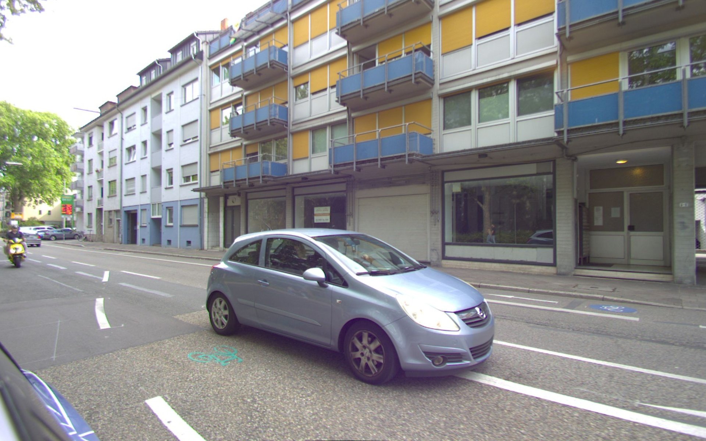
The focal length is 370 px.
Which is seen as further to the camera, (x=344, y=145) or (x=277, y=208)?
(x=277, y=208)

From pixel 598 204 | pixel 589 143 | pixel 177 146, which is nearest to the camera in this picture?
pixel 589 143

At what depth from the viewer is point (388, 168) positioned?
45.7 ft

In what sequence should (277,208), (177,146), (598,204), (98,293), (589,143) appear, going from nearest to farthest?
(98,293)
(589,143)
(598,204)
(277,208)
(177,146)

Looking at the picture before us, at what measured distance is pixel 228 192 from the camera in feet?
71.5

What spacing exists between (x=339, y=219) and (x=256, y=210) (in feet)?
23.9

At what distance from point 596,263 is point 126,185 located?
3541 centimetres

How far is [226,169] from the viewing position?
19405 mm

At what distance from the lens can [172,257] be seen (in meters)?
21.3

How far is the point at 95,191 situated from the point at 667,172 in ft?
149

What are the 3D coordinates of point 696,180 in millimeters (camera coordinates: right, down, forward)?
(8249, -882, 8671)

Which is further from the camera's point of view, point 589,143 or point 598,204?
point 598,204

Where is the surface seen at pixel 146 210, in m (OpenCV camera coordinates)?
(-16.27, -0.67, 29.72)

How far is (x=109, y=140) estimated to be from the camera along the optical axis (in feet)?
118

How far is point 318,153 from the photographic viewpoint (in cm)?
1702

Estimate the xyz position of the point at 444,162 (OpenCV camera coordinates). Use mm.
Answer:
(3359, -1914, 12723)

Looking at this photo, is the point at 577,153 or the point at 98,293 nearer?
the point at 98,293

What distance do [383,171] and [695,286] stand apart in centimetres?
957

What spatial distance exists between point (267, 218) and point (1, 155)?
88.8m

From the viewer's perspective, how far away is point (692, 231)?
871 cm

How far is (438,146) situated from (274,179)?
26.3ft

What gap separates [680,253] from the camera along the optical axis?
35.0ft

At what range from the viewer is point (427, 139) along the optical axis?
42.1 feet
